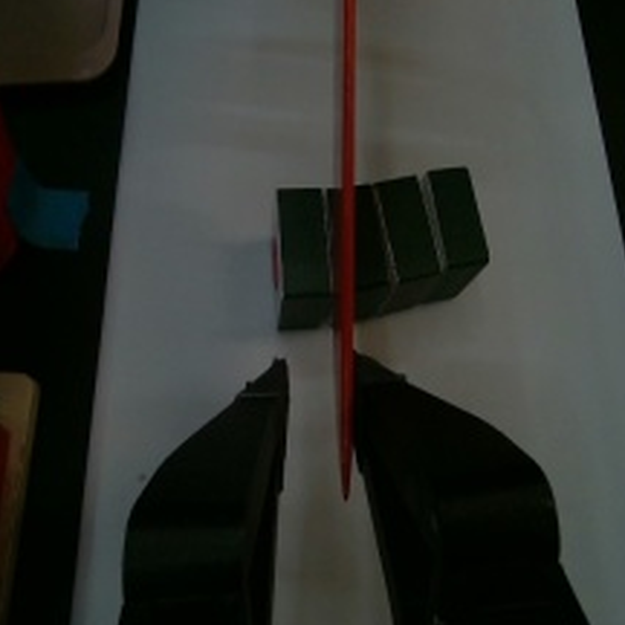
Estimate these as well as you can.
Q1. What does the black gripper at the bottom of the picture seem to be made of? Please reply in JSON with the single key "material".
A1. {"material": "plastic"}

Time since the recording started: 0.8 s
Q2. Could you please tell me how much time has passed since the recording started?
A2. 0.8 seconds have passed since the recording started.

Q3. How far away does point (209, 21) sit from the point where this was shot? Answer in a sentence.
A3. I'd say 0.272 meters.

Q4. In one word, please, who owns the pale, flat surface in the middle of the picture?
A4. Unknown

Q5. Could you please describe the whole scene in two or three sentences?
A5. A row of four dark green, block-like pieces sits on a pale, flat surface, with a long, thin red object passing over them. Two black gripper fingers reach in from the bottom of the view. The image is dim, and parts of other items, including something blue, show along the left side.

